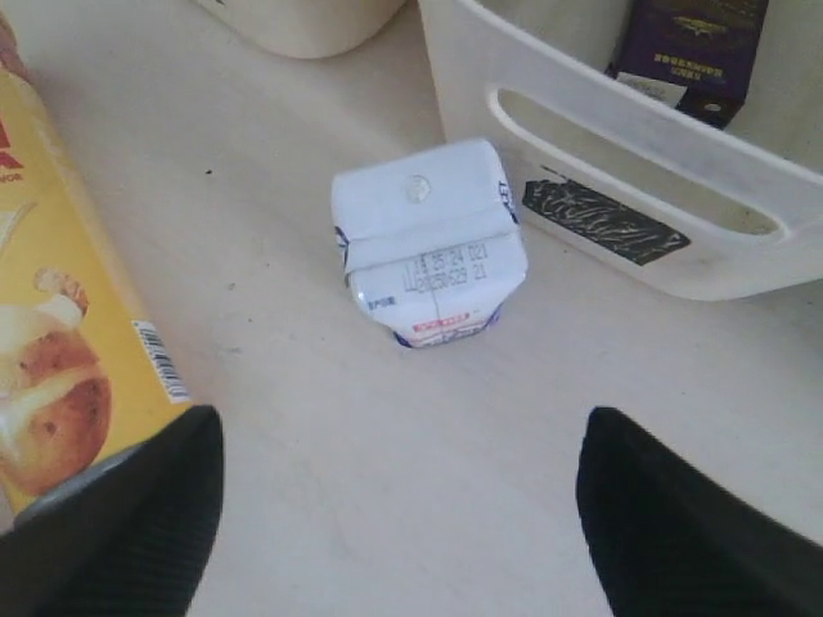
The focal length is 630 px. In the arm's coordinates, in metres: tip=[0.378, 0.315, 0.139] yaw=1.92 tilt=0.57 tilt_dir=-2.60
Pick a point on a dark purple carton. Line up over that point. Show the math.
Dark purple carton: at (687, 52)
Spot straight below the gripper: (442, 430)
Error right in the picture ≈ 0.094 m
Error up in the picture ≈ 0.145 m
Picture right, in the arm's axes = (cos(yaw), sin(yaw)) = (cos(1.92), sin(1.92)) = (-0.342, 0.940)
Picture up, in the arm's axes = (-sin(yaw), cos(yaw)) = (-0.940, -0.342)
Move = error right × picture right + error up × picture up = 0.094 × (-0.342, 0.940) + 0.145 × (-0.940, -0.342) = (-0.168, 0.039) m
Target = tip + move = (0.378, 0.315) + (-0.168, 0.039) = (0.210, 0.354) m
Length of the move = √((-0.168)² + 0.039²) = 0.172 m
Already lined up (within 0.02 m)? 0.172 ≥ 0.02, so no
